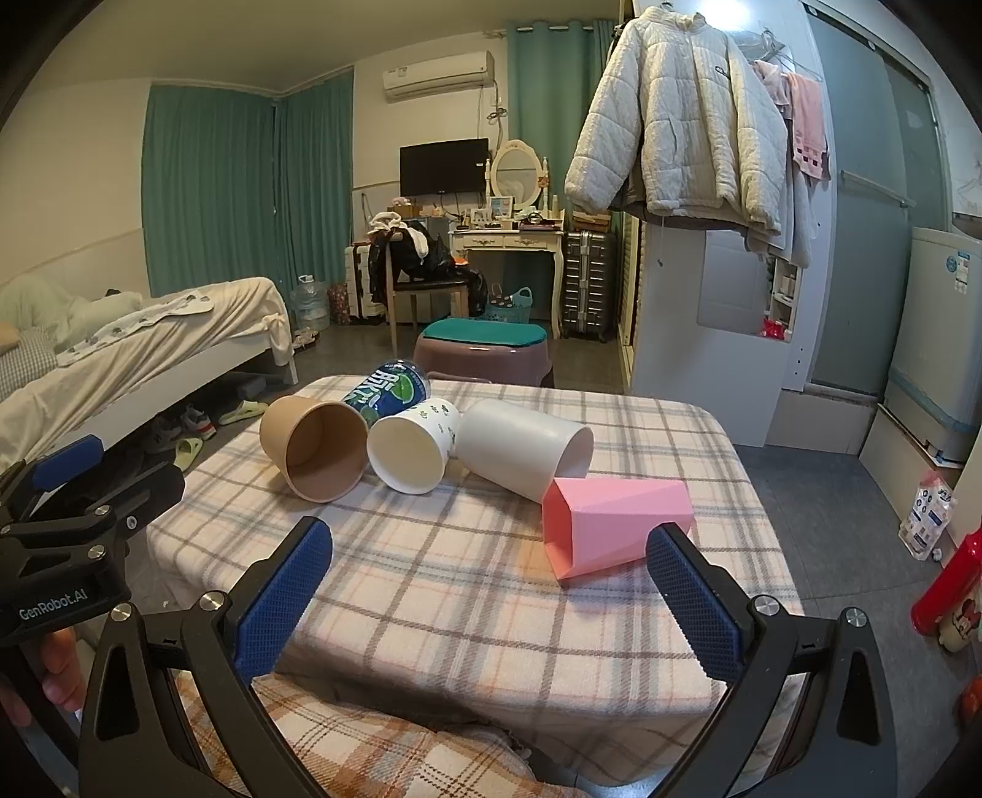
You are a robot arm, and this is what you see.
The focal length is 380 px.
### Should a gripper that must stay clear of the brown paper cup located at column 315, row 441 avoid moving left from the plain white cup located at column 516, row 447, as seen by the camera?
Yes.

### A hand sweeping in sideways from the left side of the frame would come level with which one first, the plain white cup located at column 516, row 447 or the brown paper cup located at column 315, row 441?
The brown paper cup.

